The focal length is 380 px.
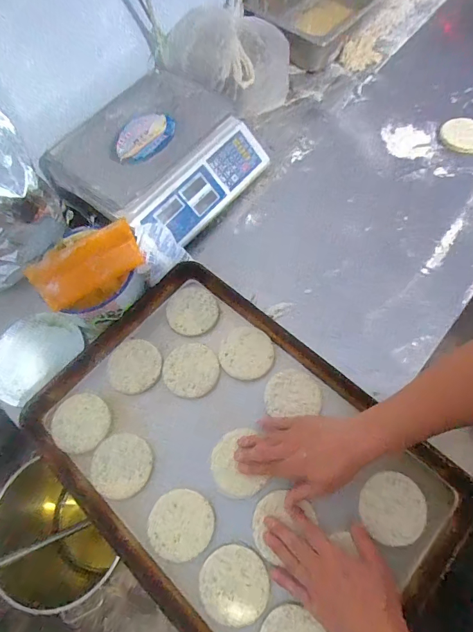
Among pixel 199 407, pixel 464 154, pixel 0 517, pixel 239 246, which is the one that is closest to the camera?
pixel 199 407

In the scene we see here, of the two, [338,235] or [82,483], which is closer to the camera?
[82,483]

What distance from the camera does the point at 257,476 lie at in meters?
0.57

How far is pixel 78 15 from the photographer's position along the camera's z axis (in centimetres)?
76.1

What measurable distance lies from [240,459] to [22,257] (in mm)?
544

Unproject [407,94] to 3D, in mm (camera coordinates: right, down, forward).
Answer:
(432, -558, 947)

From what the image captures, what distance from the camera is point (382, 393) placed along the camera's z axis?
62.8 centimetres

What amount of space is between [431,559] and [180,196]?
71.6cm

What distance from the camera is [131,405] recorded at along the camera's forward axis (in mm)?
627

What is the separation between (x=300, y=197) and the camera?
805 millimetres

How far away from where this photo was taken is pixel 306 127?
35.11 inches

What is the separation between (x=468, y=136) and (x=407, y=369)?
576 millimetres

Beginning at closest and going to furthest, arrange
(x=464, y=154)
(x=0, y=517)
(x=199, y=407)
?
1. (x=199, y=407)
2. (x=464, y=154)
3. (x=0, y=517)

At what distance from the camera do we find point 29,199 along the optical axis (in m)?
0.68

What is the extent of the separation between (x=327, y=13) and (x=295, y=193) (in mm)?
686

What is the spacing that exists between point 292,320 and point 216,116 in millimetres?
471

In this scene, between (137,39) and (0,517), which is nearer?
(137,39)

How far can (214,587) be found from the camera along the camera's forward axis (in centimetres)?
51.4

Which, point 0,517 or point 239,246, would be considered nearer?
point 239,246

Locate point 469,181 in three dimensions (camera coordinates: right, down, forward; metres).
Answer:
(0.500, -0.287, 0.805)

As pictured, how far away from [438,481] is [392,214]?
1.661ft

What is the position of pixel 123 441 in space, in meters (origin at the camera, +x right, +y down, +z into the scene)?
(-0.181, 0.202, 0.603)

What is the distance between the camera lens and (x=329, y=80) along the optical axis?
965 millimetres
